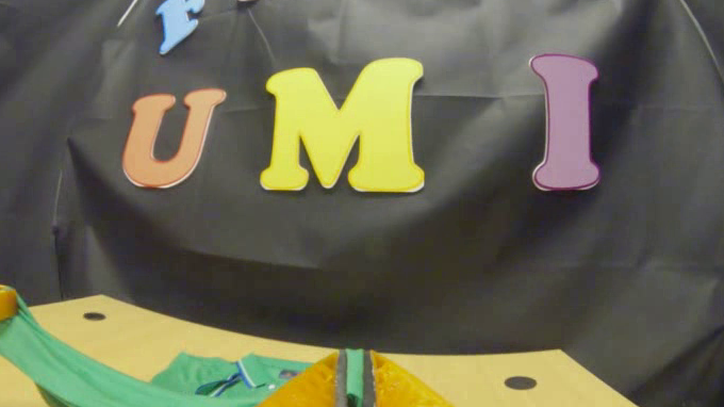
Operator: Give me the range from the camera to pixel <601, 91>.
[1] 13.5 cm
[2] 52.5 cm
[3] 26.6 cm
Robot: 2
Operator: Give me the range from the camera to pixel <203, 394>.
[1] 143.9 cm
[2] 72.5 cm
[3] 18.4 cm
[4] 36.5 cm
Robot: 4
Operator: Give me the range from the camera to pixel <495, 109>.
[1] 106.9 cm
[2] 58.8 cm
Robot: 2
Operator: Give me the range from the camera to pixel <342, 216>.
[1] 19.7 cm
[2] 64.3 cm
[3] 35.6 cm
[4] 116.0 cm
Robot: 2
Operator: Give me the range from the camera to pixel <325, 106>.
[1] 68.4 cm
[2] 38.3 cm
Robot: 1
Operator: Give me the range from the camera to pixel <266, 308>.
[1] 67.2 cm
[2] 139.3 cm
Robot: 1
